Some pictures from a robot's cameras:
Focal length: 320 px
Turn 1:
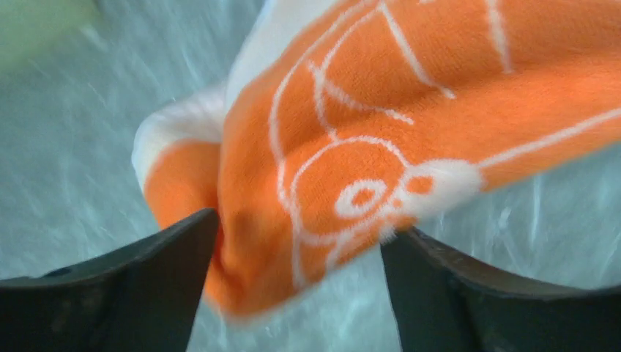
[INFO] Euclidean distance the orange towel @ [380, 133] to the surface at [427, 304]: 6.2 cm.
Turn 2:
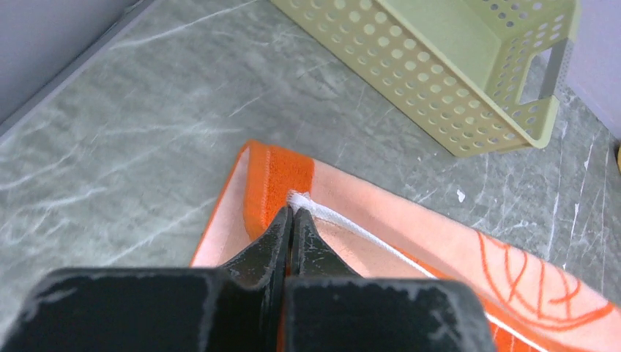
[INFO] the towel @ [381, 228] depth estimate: 26.6 cm.
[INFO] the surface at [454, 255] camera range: 29.1 cm.
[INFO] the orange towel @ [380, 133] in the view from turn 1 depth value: 12.1 cm.
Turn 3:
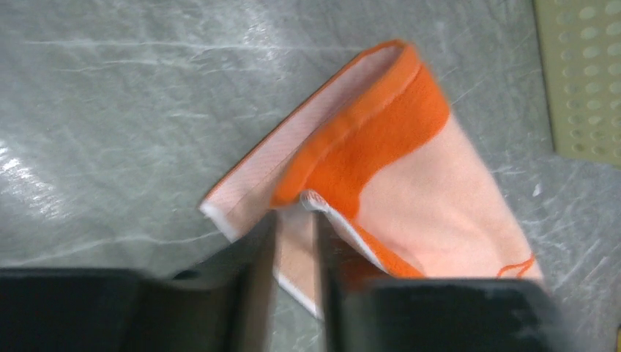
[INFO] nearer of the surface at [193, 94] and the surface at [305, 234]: The surface at [193, 94].
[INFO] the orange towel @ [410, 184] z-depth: 22.4 cm.
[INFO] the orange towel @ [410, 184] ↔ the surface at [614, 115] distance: 18.5 cm.
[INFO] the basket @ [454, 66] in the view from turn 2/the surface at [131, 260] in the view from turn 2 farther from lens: The basket @ [454, 66] in the view from turn 2.
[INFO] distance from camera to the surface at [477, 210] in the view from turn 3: 25.2 cm.
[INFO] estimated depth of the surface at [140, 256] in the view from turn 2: 20.7 cm.
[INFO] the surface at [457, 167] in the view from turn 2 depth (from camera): 33.5 cm.
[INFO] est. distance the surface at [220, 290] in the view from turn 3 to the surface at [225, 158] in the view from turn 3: 13.1 cm.
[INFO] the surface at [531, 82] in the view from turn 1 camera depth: 10.2 cm.
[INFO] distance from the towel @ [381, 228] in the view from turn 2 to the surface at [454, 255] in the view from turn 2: 8.2 cm.
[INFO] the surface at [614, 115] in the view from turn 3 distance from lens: 25.2 cm.
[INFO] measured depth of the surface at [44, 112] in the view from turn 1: 31.2 cm.
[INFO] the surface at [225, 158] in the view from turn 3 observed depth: 18.1 cm.
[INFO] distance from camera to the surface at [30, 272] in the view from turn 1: 32.6 cm.
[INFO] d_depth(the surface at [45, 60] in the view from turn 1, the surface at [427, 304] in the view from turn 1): 21.8 cm.
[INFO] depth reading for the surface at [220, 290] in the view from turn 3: 5.9 cm.
